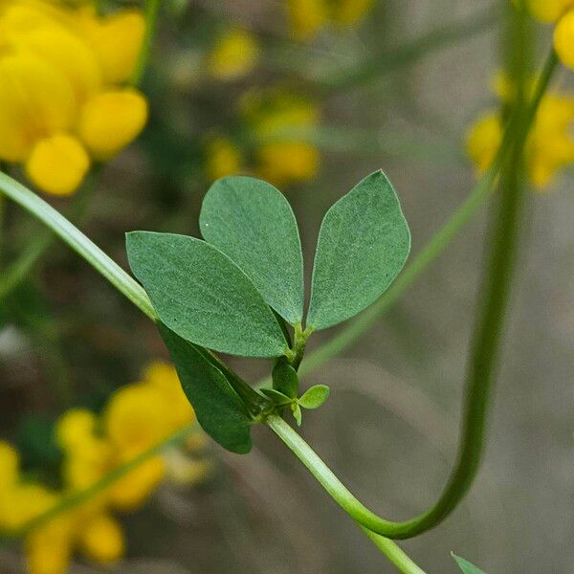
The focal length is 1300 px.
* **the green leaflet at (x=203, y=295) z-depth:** 0.081 meters.
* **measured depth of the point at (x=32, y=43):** 0.103 meters.
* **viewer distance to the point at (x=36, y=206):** 0.090 meters.
